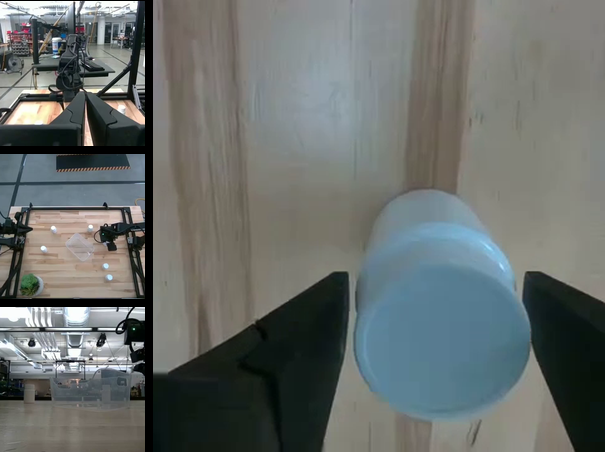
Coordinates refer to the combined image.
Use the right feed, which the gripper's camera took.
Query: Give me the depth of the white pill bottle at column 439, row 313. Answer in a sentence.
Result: From where the picture was taken, the white pill bottle at column 439, row 313 is about 8 centimeters away.
